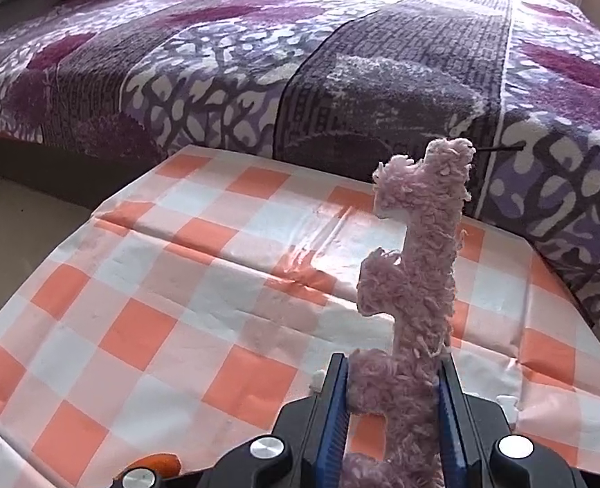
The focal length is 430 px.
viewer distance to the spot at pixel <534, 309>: 0.342 m
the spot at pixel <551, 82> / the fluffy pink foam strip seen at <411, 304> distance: 0.560 m
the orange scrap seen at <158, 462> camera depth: 0.247 m
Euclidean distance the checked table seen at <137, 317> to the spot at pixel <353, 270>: 0.195 m
